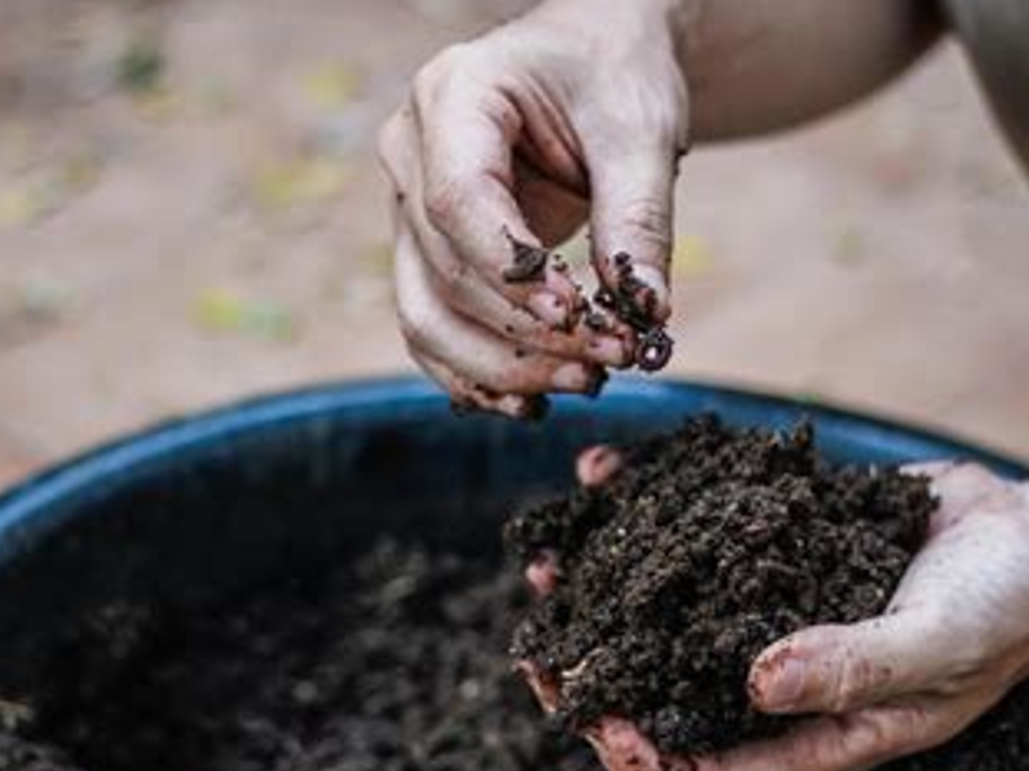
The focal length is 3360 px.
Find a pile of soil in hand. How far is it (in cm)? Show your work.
Pixel: (706, 574)
Edge pixels: (524, 660), (921, 478)
Span in pixels = √((921 − 524)² + (660 − 478)²) = 437 px
Physical span ≈ 12.0 cm
Distance from the camera = focal length × physical span / span in pixels = 3360 × 12.0 / 437 = 92.3 cm
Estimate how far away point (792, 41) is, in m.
1.122
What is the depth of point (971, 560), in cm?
93.3
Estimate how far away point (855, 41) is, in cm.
114.7
